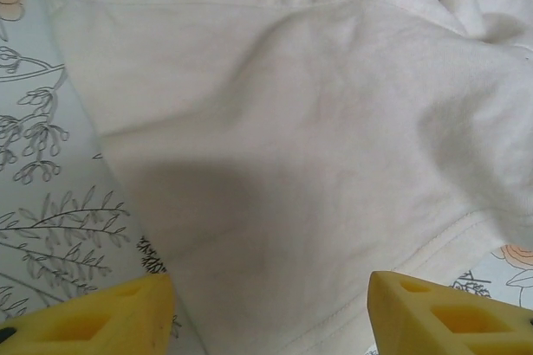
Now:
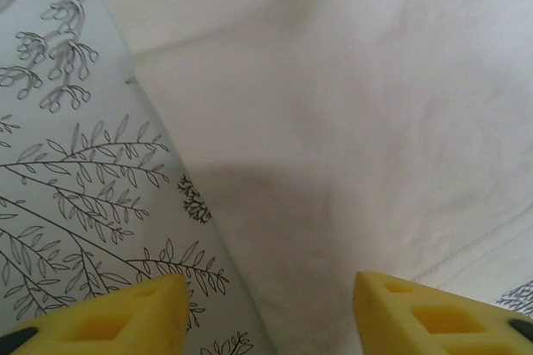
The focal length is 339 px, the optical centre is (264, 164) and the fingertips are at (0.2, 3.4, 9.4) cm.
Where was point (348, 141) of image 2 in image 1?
[278, 204]
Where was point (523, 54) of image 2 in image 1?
[405, 136]
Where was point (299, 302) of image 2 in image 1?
[239, 339]
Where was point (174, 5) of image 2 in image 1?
[136, 95]
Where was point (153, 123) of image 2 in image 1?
[117, 192]
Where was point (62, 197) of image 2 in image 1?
[32, 259]
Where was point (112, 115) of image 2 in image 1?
[80, 186]
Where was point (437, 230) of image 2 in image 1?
[348, 274]
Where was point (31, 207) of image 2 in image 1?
[1, 269]
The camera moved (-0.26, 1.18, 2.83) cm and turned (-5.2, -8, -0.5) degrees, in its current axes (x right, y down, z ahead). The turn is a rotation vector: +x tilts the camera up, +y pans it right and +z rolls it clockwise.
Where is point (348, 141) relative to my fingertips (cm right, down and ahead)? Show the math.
Same point in image 1: (278, 204)
Lens distortion: small
Without the rotation = (278, 204) rotated by (5.2, 8, 0.5) degrees = (326, 174)
Shift in y = 174 - 141 = 33 px
Pixels from centre = 174 - 164 = 10 px
Depth = (focal length * move down - pixels from centre * move ahead) / shift = (339 * 1.18 - 10 * 2.83) / 33 = (400.02 - 28.3) / 33 = 371.72 / 33 = 11.3 cm
Right of the camera = (x - centre x) * depth / focal length = (348 - 264) * 11.3 / 339 = 2.8 cm
Down from the camera = (y - centre y) * depth / focal length = (141 - 164) * 11.3 / 339 = -0.8 cm
From the fingertips = (right, down, depth) - fingertips = (2.8, -0.8, 11.3) - (0.2, 3.4, 9.4) = (2.6, -4.2, 1.9) cm
Would closing now pinch that exact spot? no
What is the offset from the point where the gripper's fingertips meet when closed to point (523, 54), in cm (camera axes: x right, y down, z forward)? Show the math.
Same point in image 1: (405, 136)
Lens distortion: small
Without the rotation = (405, 136) rotated by (5.2, 8, 0.5) degrees = (467, 103)
Shift in x = 467 - 523 = -56 px
Pixels from centre = 467 - 264 = 203 px
Depth = (focal length * move right - pixels from centre * move ahead) / shift = (339 * (-0.26) - 203 * 2.83) / (-56) = (-88.14 - 574.49) / (-56) = -662.63 / (-56) = 11.8 cm
Right of the camera ≈ 9.2 cm
Down from the camera ≈ -3.9 cm
From the fingertips = (right, down, depth) - fingertips = (9.2, -3.9, 11.8) - (0.2, 3.4, 9.4) = (9.0, -7.3, 2.4) cm
Would closing now pinch that exact spot? no
